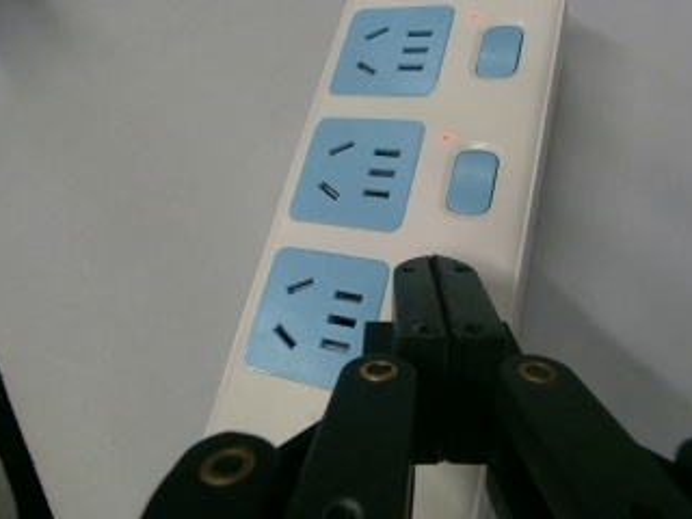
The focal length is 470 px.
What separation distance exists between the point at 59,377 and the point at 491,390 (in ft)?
0.58

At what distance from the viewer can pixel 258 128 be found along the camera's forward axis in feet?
0.63

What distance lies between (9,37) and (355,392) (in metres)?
0.33

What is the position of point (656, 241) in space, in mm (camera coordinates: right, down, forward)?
(87, -5, 125)

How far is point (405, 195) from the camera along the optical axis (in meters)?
0.12

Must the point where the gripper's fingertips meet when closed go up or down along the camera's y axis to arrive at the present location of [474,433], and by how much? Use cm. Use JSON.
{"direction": "down", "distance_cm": 2.2}

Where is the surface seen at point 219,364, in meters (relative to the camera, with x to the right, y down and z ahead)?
(-0.042, 0.035, 0.162)

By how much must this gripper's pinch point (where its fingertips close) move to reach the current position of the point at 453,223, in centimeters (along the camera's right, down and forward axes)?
(0.9, -1.5, 0.4)

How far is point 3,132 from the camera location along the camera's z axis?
258 mm

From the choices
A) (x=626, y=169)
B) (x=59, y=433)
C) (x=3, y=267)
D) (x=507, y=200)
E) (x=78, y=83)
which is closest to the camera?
(x=507, y=200)

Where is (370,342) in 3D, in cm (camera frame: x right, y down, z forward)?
(0.5, 1.5, 8.5)

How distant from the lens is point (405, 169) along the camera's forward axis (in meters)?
0.13

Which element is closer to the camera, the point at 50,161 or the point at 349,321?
the point at 349,321

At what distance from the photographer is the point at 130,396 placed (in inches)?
6.74

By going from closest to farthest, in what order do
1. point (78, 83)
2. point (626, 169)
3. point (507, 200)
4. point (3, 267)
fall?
point (507, 200) < point (626, 169) < point (3, 267) < point (78, 83)

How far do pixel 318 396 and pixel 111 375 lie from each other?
10.2 cm

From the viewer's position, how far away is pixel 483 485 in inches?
3.13

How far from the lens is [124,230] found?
0.658ft

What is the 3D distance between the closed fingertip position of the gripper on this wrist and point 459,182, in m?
0.03

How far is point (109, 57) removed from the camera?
0.811ft

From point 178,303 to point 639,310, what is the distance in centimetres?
15.1

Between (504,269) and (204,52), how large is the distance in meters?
0.18

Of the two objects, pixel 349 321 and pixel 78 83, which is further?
pixel 78 83

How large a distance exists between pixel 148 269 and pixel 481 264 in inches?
5.27

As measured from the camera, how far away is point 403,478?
50 mm

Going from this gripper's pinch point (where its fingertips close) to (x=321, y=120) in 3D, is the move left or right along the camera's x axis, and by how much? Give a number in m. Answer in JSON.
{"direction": "left", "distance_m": 0.025}

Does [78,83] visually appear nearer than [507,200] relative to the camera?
No
